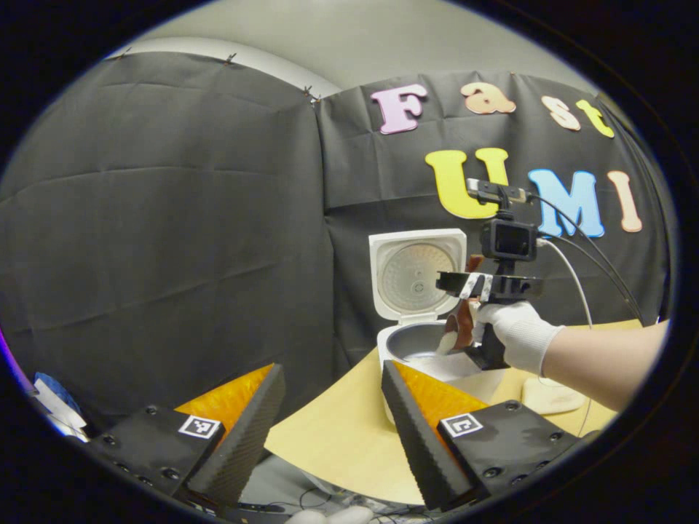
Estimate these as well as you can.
**If I'm looking through this camera, how far away is the surface at (371, 122)?
A: 99.0 centimetres
B: 437.8 centimetres
C: 208.2 centimetres
D: 47.1 centimetres**
A: 99.0 centimetres

**Verify: the surface at (307, 302) has smaller depth from the camera than the surface at (267, 286).
A: No
B: Yes**
A: No

**Relative to the surface at (214, 328), how far back does the surface at (255, 237) sit?
A: 4.0 centimetres
B: 15.6 centimetres
C: 7.8 centimetres
D: 2.0 centimetres**
B: 15.6 centimetres

**Say the depth of the surface at (302, 112).
A: 38.8 centimetres
B: 23.8 centimetres
C: 102.4 centimetres
D: 63.0 centimetres**
C: 102.4 centimetres

**Is it more than 200 centimetres from the camera to the surface at (237, 228)?
A: Yes
B: No**
B: No

**Length of the straight line joining the surface at (307, 302) and the surface at (214, 328)?
A: 20.3 centimetres
B: 43.5 centimetres**
B: 43.5 centimetres

**Tell me how far it is between the surface at (237, 228) and the surface at (371, 122).
A: 54.1 centimetres
B: 88.5 centimetres
C: 33.1 centimetres**
B: 88.5 centimetres

